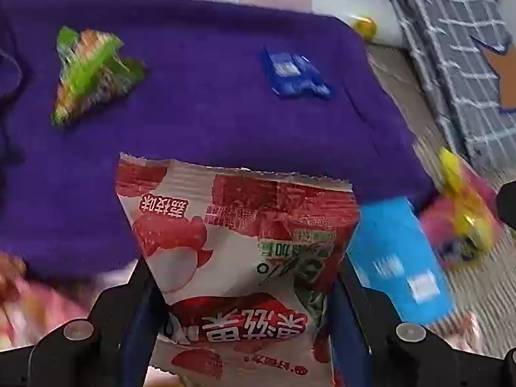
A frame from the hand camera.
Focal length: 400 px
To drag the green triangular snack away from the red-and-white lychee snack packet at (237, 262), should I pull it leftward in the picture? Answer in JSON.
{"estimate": "yes"}
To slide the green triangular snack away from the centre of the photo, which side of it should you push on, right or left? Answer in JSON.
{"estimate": "right"}
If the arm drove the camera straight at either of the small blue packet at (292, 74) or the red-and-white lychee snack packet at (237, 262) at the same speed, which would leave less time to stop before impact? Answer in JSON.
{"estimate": "the red-and-white lychee snack packet"}
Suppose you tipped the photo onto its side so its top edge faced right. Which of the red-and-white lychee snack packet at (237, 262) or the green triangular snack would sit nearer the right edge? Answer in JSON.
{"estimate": "the green triangular snack"}
